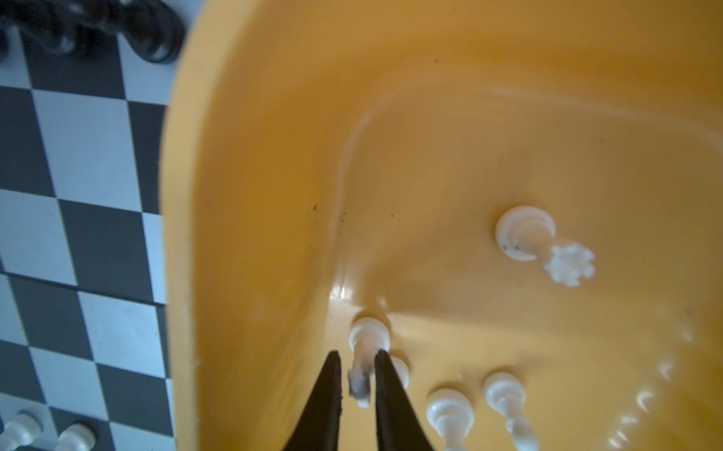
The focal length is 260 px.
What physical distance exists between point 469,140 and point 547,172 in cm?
2.8

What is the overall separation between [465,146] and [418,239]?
3.5cm

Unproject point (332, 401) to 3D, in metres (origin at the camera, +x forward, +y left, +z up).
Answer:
(0.071, 0.008, -0.043)

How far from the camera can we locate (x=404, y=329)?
0.377 ft

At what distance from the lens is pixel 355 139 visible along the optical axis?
0.092 m

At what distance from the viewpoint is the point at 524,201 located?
93mm

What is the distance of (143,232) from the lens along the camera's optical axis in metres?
0.096

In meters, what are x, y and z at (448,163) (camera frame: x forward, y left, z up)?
(0.092, -0.030, 0.020)

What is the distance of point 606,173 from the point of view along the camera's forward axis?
8.7cm

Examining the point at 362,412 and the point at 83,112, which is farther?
the point at 362,412

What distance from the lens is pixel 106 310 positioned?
11.0cm

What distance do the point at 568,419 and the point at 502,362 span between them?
0.126 ft

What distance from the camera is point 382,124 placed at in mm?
90

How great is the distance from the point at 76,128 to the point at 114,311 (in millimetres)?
69

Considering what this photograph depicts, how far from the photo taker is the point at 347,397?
130mm

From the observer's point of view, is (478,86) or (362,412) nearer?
(478,86)

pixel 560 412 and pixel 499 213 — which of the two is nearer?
pixel 499 213

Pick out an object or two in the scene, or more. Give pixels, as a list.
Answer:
- yellow tray (240, 197)
